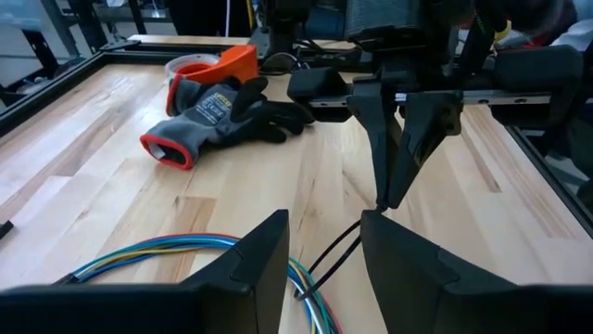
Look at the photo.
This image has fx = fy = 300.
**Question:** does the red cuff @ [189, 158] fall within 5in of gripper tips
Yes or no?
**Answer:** no

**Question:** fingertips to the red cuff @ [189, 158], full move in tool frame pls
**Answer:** 5.7in left; 2.2in down; 9.9in forward

